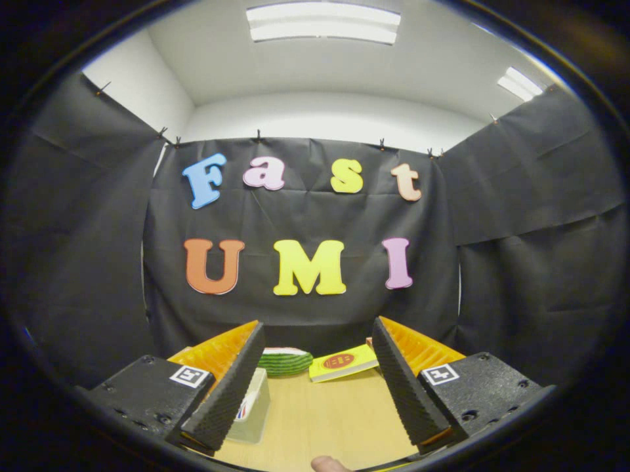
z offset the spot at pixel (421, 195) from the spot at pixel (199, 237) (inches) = 6.2
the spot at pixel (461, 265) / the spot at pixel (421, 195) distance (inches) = 21.7
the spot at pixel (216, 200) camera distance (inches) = 42.0
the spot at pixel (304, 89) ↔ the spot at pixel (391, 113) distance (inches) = 35.7
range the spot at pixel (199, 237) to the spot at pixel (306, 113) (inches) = 55.5
